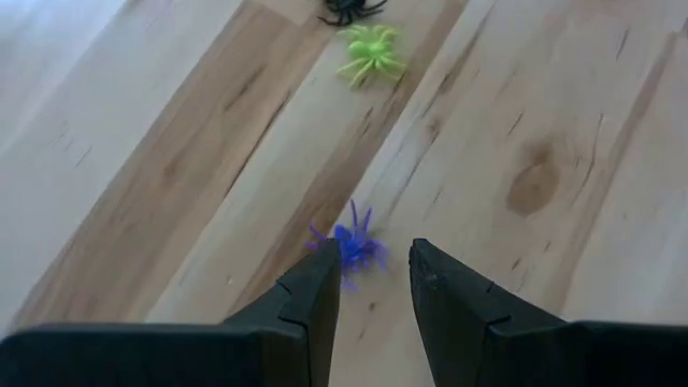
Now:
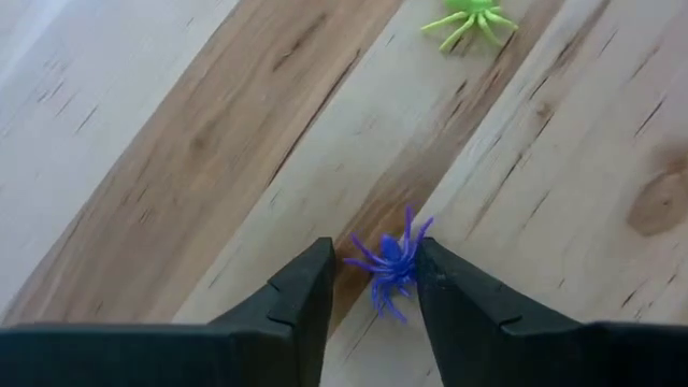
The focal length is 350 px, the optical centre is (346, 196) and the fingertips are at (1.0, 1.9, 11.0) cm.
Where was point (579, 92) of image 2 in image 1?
[460, 110]
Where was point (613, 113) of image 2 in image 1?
[487, 123]
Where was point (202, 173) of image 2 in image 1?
[173, 191]
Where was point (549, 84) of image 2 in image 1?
[436, 105]
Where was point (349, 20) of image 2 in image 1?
[282, 69]
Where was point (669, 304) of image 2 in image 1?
[548, 267]
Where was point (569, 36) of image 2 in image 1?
[447, 69]
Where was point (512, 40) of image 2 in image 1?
[404, 75]
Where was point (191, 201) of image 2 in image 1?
[165, 214]
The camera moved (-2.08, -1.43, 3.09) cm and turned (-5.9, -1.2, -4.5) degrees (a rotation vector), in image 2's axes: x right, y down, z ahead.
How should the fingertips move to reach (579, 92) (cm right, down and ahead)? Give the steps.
Same point in image 1: (460, 110)
Lens distortion: small
Without the rotation = (460, 110) rotated by (5.9, 1.2, 4.5) degrees = (480, 80)
Parallax in x = 480 - 579 = -99 px
Pixels from centre = 480 - 346 = 134 px
Depth = (focal length * move right - pixels from centre * move ahead) / parallax = (350 * (-2.08) - 134 * 3.09) / (-99) = (-728 - 414.06) / (-99) = -1142.06 / (-99) = 11.5 cm
Right of the camera = (x - centre x) * depth / focal length = (579 - 346) * 11.5 / 350 = 7.7 cm
Down from the camera = (y - centre y) * depth / focal length = (92 - 196) * 11.5 / 350 = -3.4 cm
From the fingertips = (right, down, depth) - fingertips = (7.7, -3.4, 11.5) - (1.0, 1.9, 11.0) = (6.7, -5.3, 0.5) cm
Would the fingertips close on that exact spot? no
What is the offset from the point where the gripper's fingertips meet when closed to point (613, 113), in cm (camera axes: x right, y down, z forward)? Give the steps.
Same point in image 1: (487, 123)
Lens distortion: small
Without the rotation = (487, 123) rotated by (5.9, 1.2, 4.5) degrees = (506, 96)
Parallax in x = 506 - 613 = -107 px
Pixels from centre = 506 - 346 = 160 px
Depth = (focal length * move right - pixels from centre * move ahead) / parallax = (350 * (-2.08) - 160 * 3.09) / (-107) = (-728 - 494.4) / (-107) = -1222.4 / (-107) = 11.4 cm
Right of the camera = (x - centre x) * depth / focal length = (613 - 346) * 11.4 / 350 = 8.7 cm
Down from the camera = (y - centre y) * depth / focal length = (113 - 196) * 11.4 / 350 = -2.7 cm
From the fingertips = (right, down, depth) - fingertips = (8.7, -2.7, 11.4) - (1.0, 1.9, 11.0) = (7.7, -4.6, 0.4) cm
Would the fingertips close on that exact spot? no
